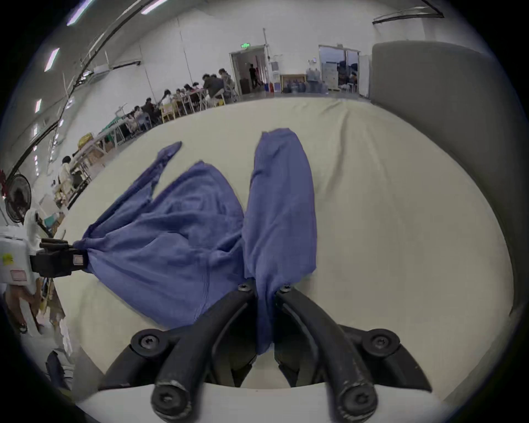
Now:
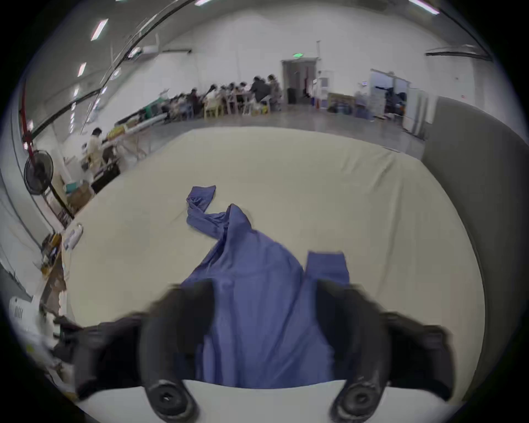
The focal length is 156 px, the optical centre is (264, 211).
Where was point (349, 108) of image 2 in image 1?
[302, 85]
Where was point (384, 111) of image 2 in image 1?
[338, 84]
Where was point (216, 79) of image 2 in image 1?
[169, 84]
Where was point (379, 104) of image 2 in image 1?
[332, 77]
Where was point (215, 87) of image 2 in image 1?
[168, 93]
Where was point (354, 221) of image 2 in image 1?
[304, 128]
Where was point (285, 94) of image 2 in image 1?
[238, 85]
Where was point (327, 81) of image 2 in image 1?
[277, 65]
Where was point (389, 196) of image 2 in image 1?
[336, 116]
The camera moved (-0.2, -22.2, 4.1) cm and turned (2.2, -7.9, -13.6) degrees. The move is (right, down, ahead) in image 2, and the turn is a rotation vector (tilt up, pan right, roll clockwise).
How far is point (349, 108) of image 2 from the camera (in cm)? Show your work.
Same point in image 1: (302, 85)
Lens distortion: too large to triangulate
Depth by eye ~ 423.5 cm
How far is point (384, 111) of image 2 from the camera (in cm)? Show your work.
Same point in image 1: (338, 84)
Lens distortion: too large to triangulate
Depth by eye ~ 459.3 cm
